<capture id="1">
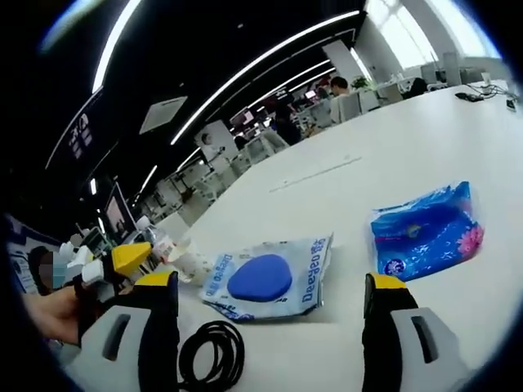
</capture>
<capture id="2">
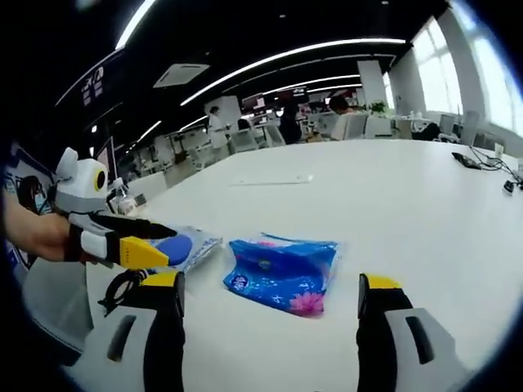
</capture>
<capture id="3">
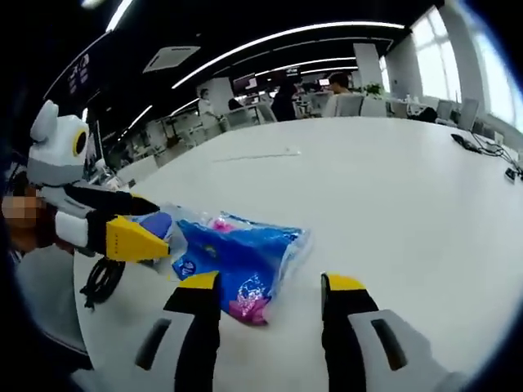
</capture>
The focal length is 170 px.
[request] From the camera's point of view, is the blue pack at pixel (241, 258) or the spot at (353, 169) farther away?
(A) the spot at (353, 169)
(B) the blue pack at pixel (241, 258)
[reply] (A)
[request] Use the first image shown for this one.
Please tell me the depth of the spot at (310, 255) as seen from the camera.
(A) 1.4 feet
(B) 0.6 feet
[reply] (B)
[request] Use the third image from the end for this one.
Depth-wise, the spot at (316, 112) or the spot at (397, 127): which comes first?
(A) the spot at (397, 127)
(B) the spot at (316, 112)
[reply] (A)
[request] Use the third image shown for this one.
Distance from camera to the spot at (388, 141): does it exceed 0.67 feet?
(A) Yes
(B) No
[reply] (A)
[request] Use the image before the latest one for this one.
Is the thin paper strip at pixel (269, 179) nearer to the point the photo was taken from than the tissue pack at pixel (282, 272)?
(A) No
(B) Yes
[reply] (A)
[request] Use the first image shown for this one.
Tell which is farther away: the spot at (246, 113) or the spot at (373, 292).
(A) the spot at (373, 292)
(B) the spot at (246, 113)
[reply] (B)
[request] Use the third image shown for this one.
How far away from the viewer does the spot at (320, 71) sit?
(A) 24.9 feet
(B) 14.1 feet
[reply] (B)
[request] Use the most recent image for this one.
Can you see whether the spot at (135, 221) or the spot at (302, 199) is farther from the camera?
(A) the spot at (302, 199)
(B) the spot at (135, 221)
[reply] (B)
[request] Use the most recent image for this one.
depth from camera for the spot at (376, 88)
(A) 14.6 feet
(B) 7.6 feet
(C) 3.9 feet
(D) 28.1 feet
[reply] (B)
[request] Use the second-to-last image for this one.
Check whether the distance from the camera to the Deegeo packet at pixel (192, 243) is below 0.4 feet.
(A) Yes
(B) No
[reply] (B)
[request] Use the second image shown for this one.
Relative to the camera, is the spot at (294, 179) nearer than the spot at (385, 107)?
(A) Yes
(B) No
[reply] (A)
